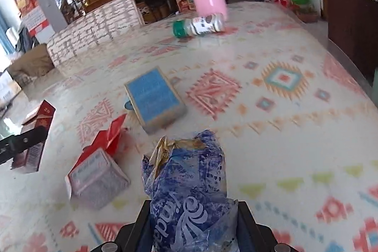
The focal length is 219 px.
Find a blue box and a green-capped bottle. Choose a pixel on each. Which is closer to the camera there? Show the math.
Blue box: at (155, 99), depth ~ 25.0 cm
Green-capped bottle: at (198, 26), depth ~ 38.4 cm
Comparison: 25.0 < 38.4
Closer: blue box
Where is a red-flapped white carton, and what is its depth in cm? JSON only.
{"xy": [98, 174], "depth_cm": 18.5}
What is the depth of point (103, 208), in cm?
20.1
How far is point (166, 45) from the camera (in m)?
0.424
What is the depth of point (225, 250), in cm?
10.2
